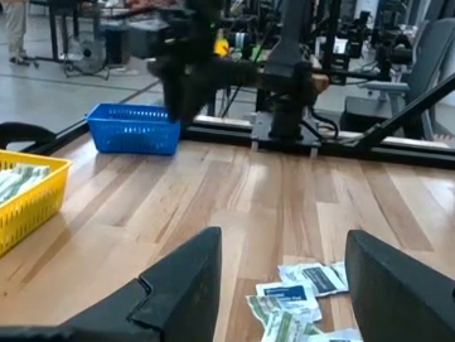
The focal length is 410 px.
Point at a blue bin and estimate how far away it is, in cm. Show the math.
Position in the image: (134, 129)
Opposite edges: (89, 127), (179, 131)
Apparent size = sqrt((179 - 89)^2 + (131 - 127)^2) = 90 px
Physical size ≈ 14.1 cm
Depth = focal length * physical size / apparent size = 410 * 14.1 / 90 = 64.2 cm
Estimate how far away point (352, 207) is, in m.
0.566
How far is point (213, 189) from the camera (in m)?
0.580
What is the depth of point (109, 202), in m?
0.515
